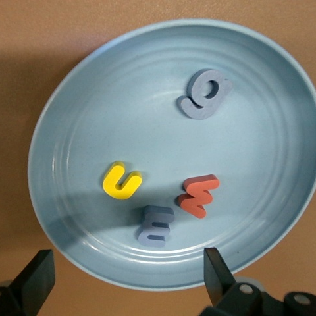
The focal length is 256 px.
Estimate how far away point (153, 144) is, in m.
0.18
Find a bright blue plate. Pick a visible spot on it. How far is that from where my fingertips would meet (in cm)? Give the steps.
Where the fingertips would meet: at (129, 251), depth ≈ 16.4 cm
Bright blue plate: at (66, 141), depth ≈ 16.3 cm
Forward = object depth − fingertip depth = 16.3 − 16.4 = -0.1 cm
Right of the fingertips ≈ -4.0 cm
Down from the fingertips ≈ -7.1 cm
Total distance = √(forward² + right² + down²) = √((-0.1)² + (-4.0)² + (-7.1)²) = 8.1 cm
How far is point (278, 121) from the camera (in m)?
0.18
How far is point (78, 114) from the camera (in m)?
0.16
